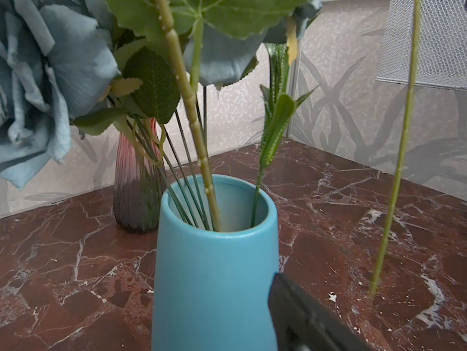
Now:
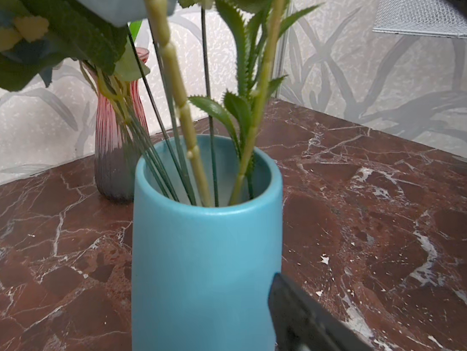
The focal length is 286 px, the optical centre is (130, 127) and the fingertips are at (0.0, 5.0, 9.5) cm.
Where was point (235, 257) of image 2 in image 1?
[241, 272]
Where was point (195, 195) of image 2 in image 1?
[208, 222]
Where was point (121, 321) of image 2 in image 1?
[137, 345]
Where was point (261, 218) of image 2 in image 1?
[262, 241]
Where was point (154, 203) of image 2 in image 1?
[176, 226]
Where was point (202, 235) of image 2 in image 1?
[214, 254]
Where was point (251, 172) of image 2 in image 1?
[256, 204]
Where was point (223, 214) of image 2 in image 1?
[231, 237]
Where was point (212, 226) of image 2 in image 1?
[223, 246]
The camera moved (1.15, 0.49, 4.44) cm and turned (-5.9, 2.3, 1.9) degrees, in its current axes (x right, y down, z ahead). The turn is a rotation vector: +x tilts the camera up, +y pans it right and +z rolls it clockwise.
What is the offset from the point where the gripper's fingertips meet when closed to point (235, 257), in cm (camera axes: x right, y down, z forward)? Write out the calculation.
Same point in image 1: (241, 272)
Lens distortion: small, but non-square pixels can throw off triangulation
Depth ~ 11.6 cm
Right of the camera ~ 4.3 cm
Down from the camera ~ 5.0 cm
From the fingertips = (right, down, depth) - fingertips = (4.3, 5.0, 11.6) - (0.0, 5.0, 9.5) = (4.3, 0.0, 2.1) cm
Would the fingertips close on that exact spot? no
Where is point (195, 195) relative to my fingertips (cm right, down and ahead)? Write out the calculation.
Same point in image 1: (208, 222)
Lens distortion: small
With the camera's turn undone = (208, 222) rotated by (5.9, -2.3, -1.9) degrees = (196, 187)
Shift in y = 187 - 195 = -8 px, too small to triangulate
Depth ~ 16.2 cm
Right of the camera ~ 3.7 cm
Down from the camera ~ 3.6 cm
From the fingertips = (right, down, depth) - fingertips = (3.7, 3.6, 16.2) - (0.0, 5.0, 9.5) = (3.7, -1.4, 6.7) cm
Would the fingertips close on that exact spot? no
